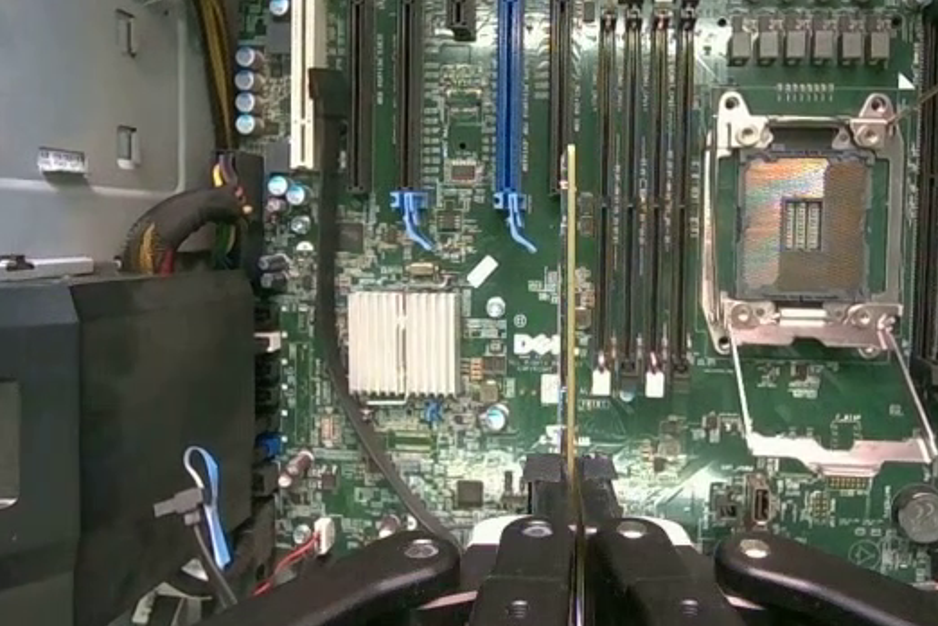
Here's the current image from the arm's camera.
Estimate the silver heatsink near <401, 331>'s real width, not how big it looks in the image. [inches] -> 1.8 inches
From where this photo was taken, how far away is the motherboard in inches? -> 11.1 inches
